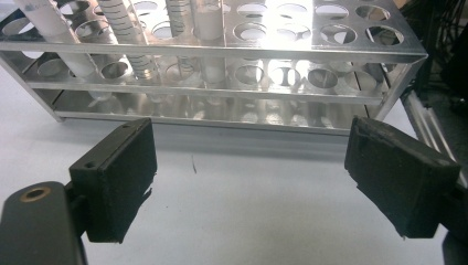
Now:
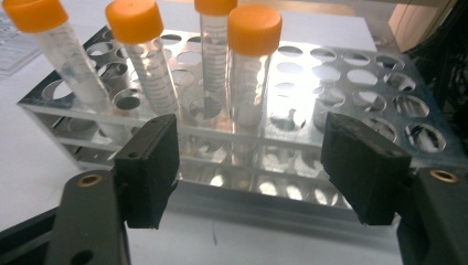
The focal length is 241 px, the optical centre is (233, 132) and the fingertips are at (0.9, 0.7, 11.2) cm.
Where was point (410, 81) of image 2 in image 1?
out of view
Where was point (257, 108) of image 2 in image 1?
[219, 16]
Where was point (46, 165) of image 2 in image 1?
[24, 120]
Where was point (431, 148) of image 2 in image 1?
[390, 43]
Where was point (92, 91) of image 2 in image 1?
[52, 20]
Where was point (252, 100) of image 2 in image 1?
[211, 7]
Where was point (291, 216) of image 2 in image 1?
[272, 143]
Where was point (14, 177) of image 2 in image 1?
out of view
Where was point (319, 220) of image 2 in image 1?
[299, 143]
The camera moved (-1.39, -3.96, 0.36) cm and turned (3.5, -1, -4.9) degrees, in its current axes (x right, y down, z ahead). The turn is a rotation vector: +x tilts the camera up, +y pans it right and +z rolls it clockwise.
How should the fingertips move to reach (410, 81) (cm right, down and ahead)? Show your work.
Same point in image 1: out of view, so can't triangulate
Depth: about 15.7 cm
Right of the camera = (x - centre x) * depth / focal length = (410 - 233) * 15.7 / 241 = 11.5 cm
Down from the camera = (y - centre y) * depth / focal length = (81 - 132) * 15.7 / 241 = -3.3 cm
From the fingertips = (right, down, depth) - fingertips = (11.5, -3.3, 15.7) - (0.9, 0.7, 11.2) = (10.6, -4.0, 4.5) cm
Between the fingers? no
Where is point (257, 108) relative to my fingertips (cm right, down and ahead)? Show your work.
Same point in image 1: (219, 16)
Lens distortion: small
Corrected for the turn = (219, 16) rotated by (-3.5, 1, 4.9) degrees = (233, 33)
Parallax in y = 33 - 108 = -75 px
Pixels from centre = 33 - 132 = -99 px
Depth = (focal length * move down - pixels from centre * move ahead) / parallax = (241 * (-3.96) - (-99) * 0.36) / (-75) = (-954.36 - (-35.64)) / (-75) = -918.72 / (-75) = 12.2 cm
Right of the camera = (x - centre x) * depth / focal length = (257 - 233) * 12.2 / 241 = 1.2 cm
Down from the camera = (y - centre y) * depth / focal length = (108 - 132) * 12.2 / 241 = -1.2 cm
From the fingertips = (right, down, depth) - fingertips = (1.2, -1.2, 12.2) - (0.9, 0.7, 11.2) = (0.3, -1.9, 1.0) cm
Between the fingers? maybe
